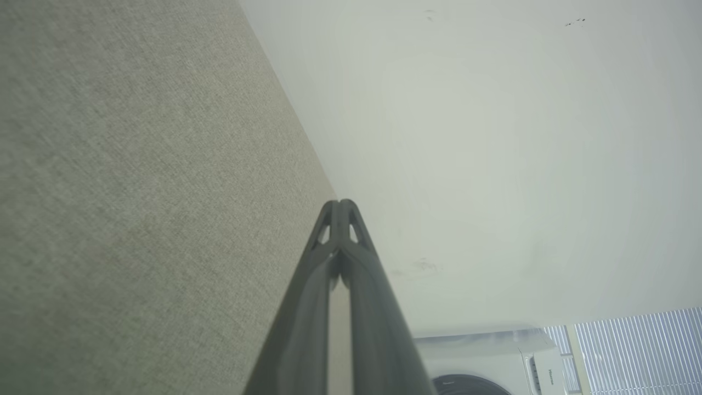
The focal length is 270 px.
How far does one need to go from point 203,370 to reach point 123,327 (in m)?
0.06

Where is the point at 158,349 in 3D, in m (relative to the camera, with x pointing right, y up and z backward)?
(-0.104, -0.087, -0.139)

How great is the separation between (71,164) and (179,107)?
0.08m

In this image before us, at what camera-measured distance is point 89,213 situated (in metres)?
0.12

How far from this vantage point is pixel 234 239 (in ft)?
0.66

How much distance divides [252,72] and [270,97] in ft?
0.11

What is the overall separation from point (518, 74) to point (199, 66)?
1.732ft

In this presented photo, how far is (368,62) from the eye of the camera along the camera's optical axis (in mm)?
501

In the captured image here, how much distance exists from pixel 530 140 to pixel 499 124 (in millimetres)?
80

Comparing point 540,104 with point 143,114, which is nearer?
point 143,114

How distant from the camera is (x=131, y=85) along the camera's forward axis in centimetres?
15.2

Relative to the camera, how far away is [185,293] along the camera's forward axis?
15.8 centimetres

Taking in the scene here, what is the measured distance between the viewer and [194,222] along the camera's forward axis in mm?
173

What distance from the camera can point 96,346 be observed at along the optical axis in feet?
0.37

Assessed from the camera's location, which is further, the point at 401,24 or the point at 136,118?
the point at 401,24

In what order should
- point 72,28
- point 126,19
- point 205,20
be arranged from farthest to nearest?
point 205,20
point 126,19
point 72,28

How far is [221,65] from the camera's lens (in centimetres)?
23.5

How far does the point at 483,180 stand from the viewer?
62.9 centimetres

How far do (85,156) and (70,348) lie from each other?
0.283ft

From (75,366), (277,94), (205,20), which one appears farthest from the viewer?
(277,94)

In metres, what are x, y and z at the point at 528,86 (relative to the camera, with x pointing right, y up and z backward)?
(0.336, 0.192, -0.503)

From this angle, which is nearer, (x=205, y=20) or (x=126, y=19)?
(x=126, y=19)

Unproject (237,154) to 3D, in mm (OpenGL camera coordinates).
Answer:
(-97, 29, -228)
